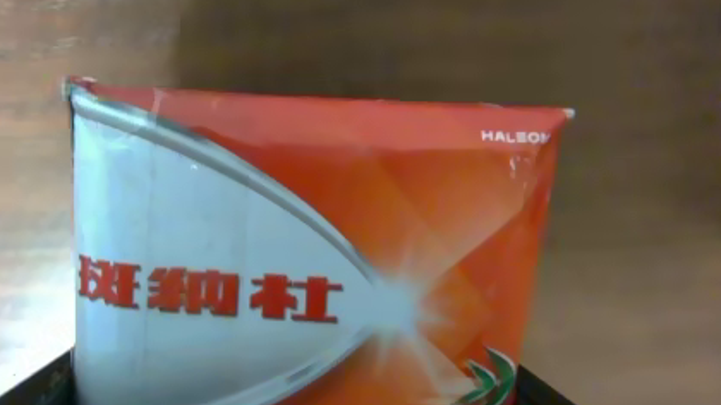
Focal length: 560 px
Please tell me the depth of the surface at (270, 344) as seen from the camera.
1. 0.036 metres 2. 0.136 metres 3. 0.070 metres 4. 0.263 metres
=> 3
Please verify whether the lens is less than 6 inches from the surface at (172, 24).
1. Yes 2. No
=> 1
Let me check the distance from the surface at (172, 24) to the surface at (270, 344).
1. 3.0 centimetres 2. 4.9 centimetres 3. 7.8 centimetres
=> 3
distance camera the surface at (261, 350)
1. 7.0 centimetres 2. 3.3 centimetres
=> 1
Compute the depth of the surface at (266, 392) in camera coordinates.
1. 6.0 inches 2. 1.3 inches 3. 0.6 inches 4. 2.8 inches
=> 4
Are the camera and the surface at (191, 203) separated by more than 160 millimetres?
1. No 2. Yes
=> 1
